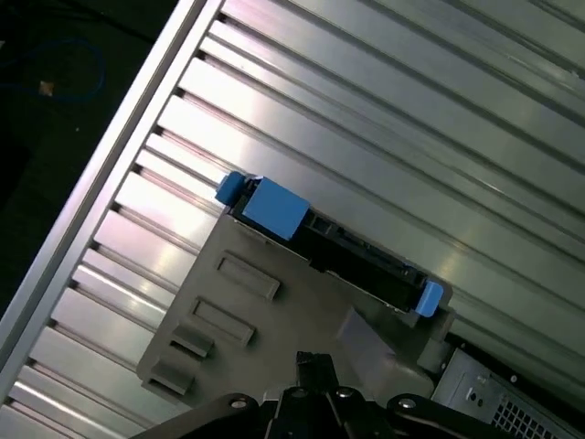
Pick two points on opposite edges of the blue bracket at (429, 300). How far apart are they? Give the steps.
Physical size: about 1.6 cm
Endpoints: (423, 316), (436, 284)
Size in pixels = sqrt((436 - 423)^2 + (316 - 284)^2) = 35 px
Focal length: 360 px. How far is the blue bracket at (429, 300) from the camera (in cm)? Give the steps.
Depth = focal length * physical size / size in pixels = 360 * 1.6 / 35 = 16.5 cm
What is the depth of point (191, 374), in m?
0.316
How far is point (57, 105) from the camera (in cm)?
109.8
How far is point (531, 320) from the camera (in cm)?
33.3
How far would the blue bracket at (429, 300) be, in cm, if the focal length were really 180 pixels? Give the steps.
Depth = focal length * physical size / size in pixels = 180 * 1.6 / 35 = 8.2 cm
